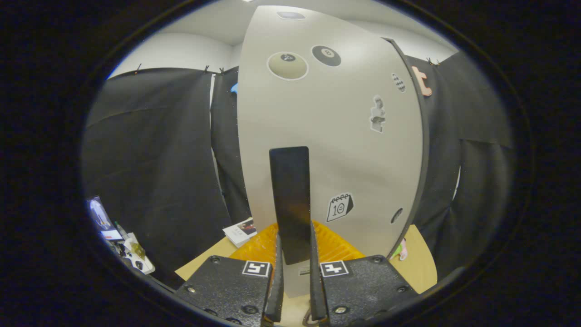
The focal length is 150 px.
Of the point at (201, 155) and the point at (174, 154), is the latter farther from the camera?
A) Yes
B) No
B
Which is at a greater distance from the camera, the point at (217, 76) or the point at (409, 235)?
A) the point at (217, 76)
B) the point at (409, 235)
A
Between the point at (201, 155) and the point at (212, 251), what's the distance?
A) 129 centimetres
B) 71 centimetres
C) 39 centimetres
B
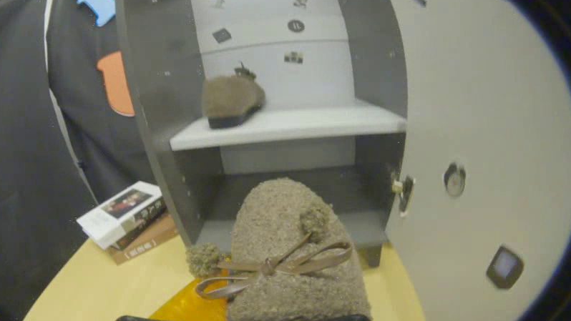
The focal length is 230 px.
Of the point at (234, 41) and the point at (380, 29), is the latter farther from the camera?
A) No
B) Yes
A
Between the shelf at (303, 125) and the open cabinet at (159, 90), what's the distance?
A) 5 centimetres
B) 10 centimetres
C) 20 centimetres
C
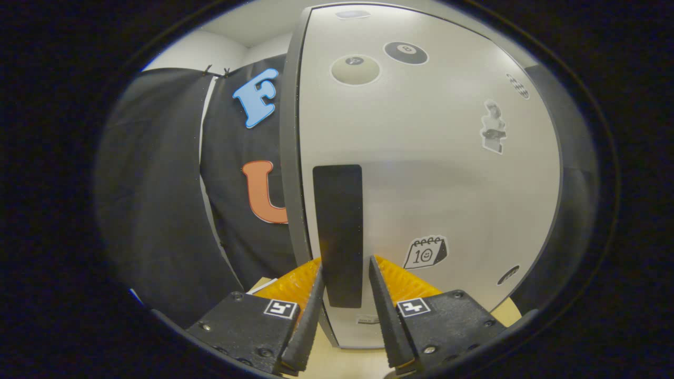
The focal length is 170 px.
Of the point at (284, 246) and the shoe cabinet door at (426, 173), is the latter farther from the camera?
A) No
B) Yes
A
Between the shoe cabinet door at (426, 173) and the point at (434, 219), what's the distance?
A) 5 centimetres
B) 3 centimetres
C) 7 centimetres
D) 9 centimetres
A
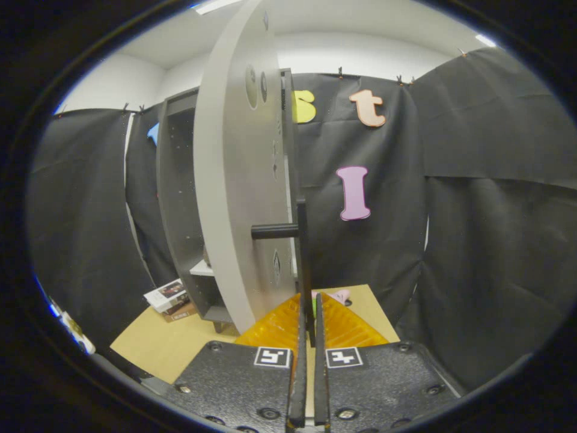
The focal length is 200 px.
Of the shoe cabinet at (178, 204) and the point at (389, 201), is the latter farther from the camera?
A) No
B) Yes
B
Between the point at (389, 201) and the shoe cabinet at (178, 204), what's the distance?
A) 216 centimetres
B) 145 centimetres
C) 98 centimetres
C
